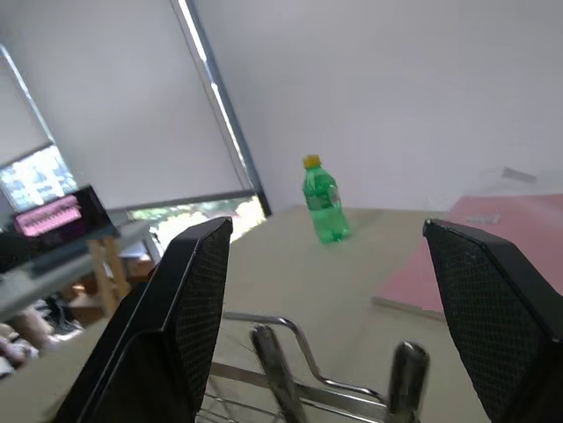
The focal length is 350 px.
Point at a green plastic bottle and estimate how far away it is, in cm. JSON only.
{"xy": [319, 185], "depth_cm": 63.3}
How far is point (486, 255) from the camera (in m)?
0.07
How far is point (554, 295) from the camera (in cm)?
6.2
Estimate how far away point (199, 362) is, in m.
0.07
